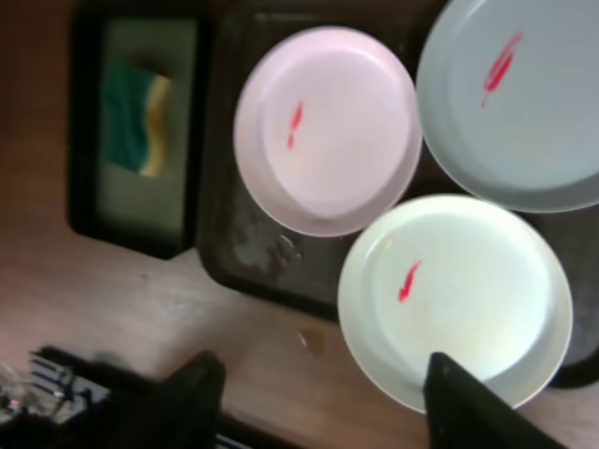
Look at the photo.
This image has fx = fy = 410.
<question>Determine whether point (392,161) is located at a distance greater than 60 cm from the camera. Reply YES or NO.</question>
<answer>NO</answer>
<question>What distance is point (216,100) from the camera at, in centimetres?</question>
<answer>Relative to the camera, point (216,100) sits at a depth of 44.1 cm.</answer>
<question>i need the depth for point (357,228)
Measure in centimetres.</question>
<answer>The distance from the camera to point (357,228) is 36.9 cm.</answer>
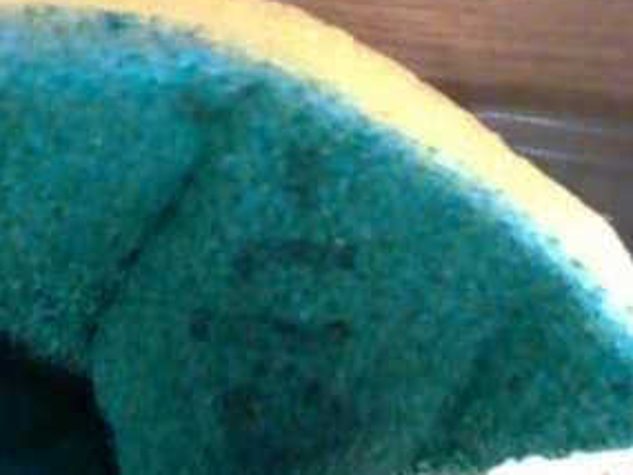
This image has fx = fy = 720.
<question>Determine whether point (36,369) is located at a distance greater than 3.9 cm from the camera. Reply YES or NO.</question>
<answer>YES</answer>
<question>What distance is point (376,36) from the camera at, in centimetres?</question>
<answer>Relative to the camera, point (376,36) sits at a depth of 33.3 cm.</answer>
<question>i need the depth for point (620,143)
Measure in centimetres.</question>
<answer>The distance from the camera to point (620,143) is 34.5 cm.</answer>
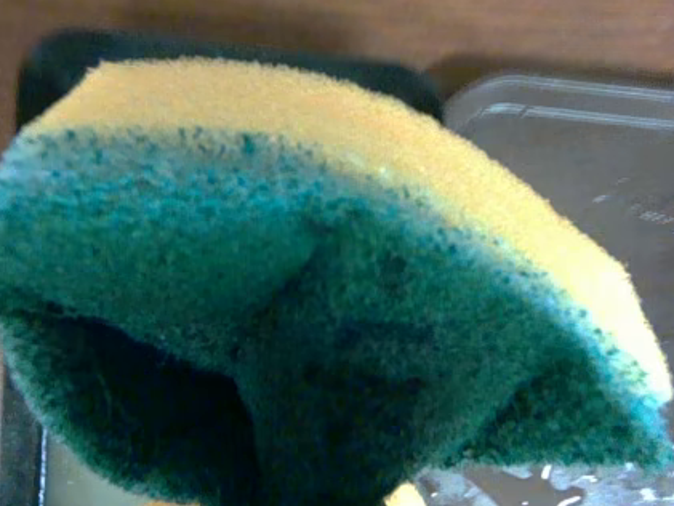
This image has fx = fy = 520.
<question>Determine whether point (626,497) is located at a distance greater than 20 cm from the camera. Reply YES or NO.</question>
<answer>YES</answer>
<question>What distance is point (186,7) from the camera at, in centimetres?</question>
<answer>Relative to the camera, point (186,7) sits at a depth of 26.0 cm.</answer>
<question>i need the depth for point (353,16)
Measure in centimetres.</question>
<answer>The distance from the camera to point (353,16) is 27.1 cm.</answer>
